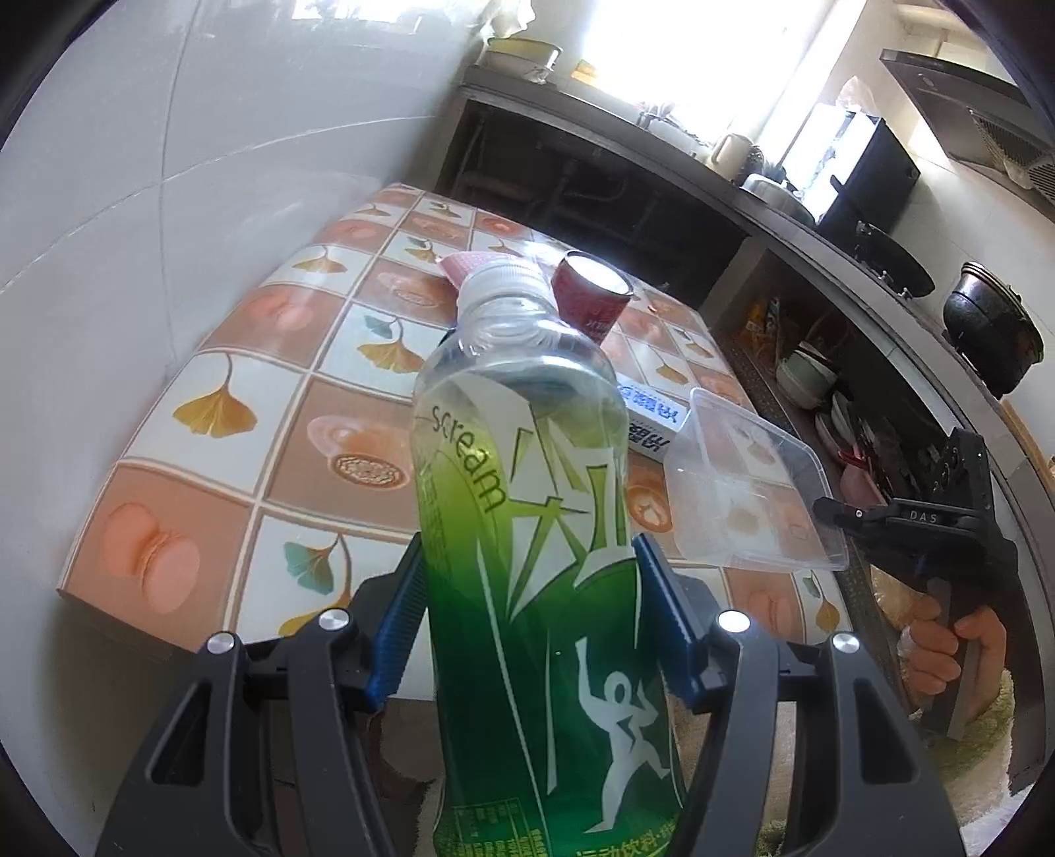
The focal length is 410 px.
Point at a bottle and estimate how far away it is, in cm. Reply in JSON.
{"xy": [558, 745], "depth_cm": 7.0}
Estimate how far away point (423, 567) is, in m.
0.105
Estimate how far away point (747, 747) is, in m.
0.042
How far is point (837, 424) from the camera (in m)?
0.810
